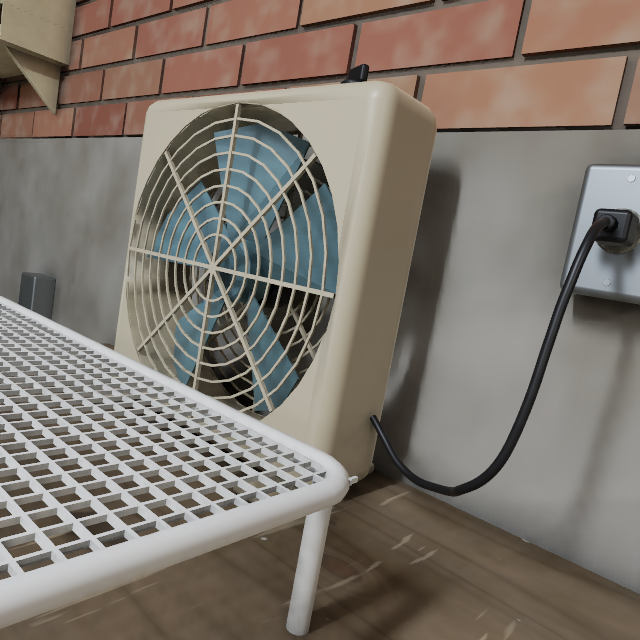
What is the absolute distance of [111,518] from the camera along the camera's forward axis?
219mm

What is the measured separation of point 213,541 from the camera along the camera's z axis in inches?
8.65

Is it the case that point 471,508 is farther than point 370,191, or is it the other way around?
point 471,508

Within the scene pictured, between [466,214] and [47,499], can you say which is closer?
[47,499]

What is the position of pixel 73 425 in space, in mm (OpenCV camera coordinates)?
(-139, 60, 308)

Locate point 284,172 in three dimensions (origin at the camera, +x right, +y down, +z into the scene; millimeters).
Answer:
(-38, -156, 575)

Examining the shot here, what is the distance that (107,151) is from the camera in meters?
1.019

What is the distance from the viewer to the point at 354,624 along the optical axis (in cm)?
34.0

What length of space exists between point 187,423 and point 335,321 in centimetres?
16.5

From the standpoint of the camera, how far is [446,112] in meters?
0.569

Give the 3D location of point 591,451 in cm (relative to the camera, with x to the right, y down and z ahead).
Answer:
(23.3, 11.3, 46.7)

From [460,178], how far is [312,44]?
0.292 meters

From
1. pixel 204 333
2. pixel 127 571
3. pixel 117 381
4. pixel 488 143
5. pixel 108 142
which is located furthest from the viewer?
pixel 108 142

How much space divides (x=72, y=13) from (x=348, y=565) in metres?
1.203

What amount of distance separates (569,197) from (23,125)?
50.14 inches

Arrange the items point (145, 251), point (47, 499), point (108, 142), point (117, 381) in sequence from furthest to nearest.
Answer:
point (108, 142) → point (145, 251) → point (117, 381) → point (47, 499)

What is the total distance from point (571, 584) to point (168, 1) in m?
0.988

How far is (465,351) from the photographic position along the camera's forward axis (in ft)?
1.787

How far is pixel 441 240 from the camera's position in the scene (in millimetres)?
565

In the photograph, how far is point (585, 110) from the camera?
1.578ft

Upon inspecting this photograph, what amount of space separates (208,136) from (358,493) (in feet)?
1.419

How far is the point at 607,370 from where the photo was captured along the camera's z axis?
461 mm
